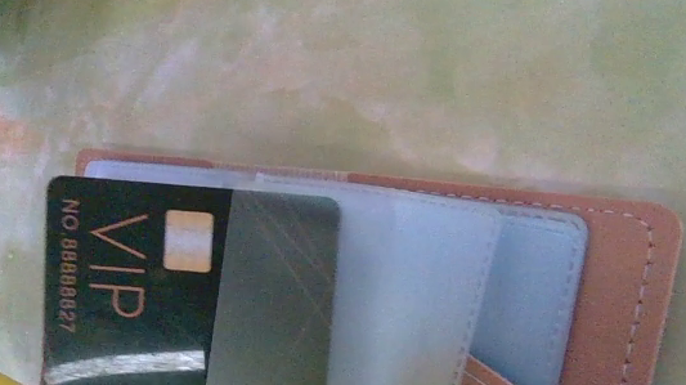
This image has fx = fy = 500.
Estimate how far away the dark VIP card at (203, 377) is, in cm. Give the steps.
Physical size ≈ 5.5 cm
Edges: (44, 374), (324, 381)
Size in the image = √((324 − 44)² + (381 − 374)²) = 280 px
Depth = focal length × physical size / size in the image = 500 × 5.5 / 280 = 9.8 cm
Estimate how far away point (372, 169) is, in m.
0.105
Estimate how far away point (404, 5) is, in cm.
10.4
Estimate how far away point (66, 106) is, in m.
0.176
